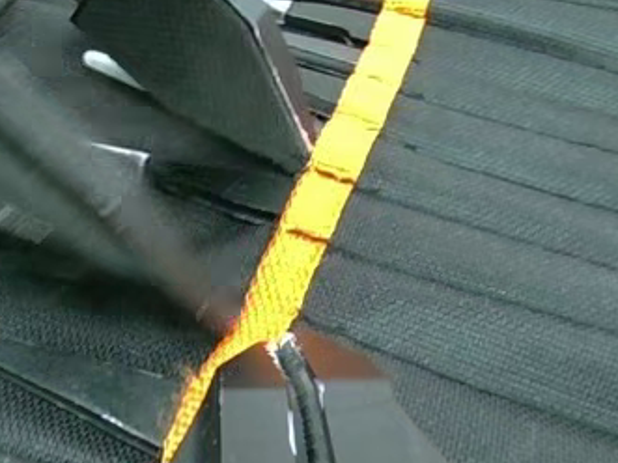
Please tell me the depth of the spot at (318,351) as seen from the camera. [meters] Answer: 0.083 m
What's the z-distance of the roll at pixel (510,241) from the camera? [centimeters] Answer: 13.2 cm
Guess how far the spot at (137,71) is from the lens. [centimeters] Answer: 13.6 cm
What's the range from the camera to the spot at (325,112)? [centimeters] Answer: 15.2 cm
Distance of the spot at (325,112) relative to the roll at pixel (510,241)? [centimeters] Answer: 4.5 cm
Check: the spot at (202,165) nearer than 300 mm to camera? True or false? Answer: true
